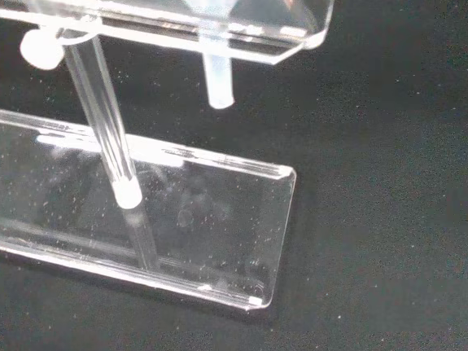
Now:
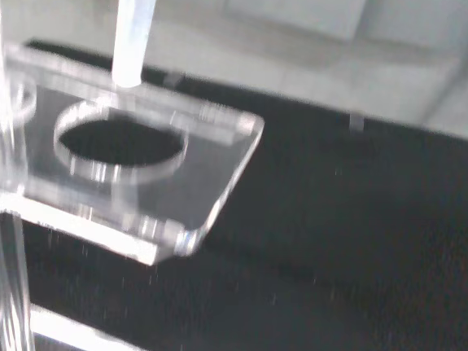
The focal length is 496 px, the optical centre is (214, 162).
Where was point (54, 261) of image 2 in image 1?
[124, 84]
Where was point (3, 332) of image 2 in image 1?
[104, 153]
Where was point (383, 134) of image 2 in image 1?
out of view
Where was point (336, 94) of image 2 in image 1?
out of view
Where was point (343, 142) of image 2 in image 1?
out of view
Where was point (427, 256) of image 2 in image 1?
out of view
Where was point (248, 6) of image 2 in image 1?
out of view
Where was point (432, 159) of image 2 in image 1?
out of view
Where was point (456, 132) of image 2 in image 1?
out of view
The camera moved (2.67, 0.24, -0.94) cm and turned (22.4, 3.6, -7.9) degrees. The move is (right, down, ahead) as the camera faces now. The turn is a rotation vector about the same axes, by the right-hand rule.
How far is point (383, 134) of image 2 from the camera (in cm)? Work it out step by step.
Same point in image 1: out of view, so can't triangulate
Depth ~ 59.5 cm
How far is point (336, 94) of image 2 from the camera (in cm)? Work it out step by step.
Same point in image 1: out of view, so can't triangulate
Depth ~ 107.4 cm
